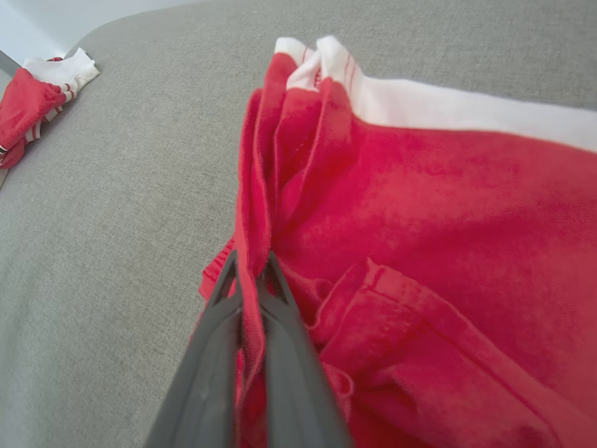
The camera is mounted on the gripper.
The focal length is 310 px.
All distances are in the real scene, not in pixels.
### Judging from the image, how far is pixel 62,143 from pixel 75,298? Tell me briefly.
Somewhere around 18.3 cm.

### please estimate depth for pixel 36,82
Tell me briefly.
The camera is 29.0 cm from pixel 36,82.

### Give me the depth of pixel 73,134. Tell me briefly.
28.9 cm or so.

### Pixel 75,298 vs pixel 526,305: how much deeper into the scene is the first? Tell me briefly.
Pixel 75,298 sits 8.4 cm further back.

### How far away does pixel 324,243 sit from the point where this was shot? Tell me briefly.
13.3 cm, roughly.

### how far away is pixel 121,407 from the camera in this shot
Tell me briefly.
Around 16.3 cm.

